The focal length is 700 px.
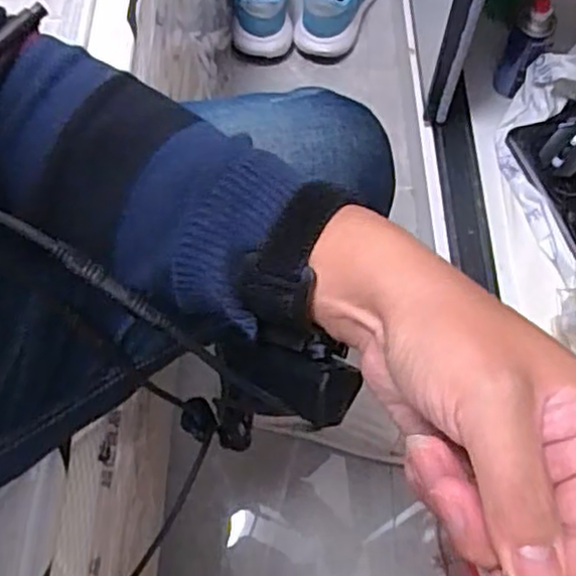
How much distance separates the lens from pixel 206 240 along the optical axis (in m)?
0.317

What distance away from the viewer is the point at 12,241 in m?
0.333

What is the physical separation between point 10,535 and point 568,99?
0.842 m

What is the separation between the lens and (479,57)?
0.993m

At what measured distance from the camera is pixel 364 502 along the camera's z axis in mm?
911

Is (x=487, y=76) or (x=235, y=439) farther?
(x=487, y=76)

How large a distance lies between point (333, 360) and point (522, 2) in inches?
30.97

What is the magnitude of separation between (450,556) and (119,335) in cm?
61.8

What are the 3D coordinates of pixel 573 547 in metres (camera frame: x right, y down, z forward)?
(0.100, 0.090, 0.247)

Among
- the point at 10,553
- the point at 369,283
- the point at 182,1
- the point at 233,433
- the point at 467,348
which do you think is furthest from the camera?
the point at 182,1

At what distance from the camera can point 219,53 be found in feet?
3.644

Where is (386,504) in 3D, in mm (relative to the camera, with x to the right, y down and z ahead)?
(126, 275, 907)

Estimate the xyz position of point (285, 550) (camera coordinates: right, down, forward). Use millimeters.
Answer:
(-3, 329, 898)

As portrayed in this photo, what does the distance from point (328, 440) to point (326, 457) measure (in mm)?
26

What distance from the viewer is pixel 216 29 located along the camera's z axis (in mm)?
1078

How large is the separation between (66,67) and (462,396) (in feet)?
0.803

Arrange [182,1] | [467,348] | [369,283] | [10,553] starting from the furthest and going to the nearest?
[182,1], [10,553], [369,283], [467,348]

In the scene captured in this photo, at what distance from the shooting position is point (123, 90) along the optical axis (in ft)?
1.151

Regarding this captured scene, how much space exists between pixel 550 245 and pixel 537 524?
72.4cm

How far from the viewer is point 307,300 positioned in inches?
12.29

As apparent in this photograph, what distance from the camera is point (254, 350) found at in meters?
0.338

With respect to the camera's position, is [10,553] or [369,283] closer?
[369,283]

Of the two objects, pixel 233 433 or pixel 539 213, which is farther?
pixel 539 213
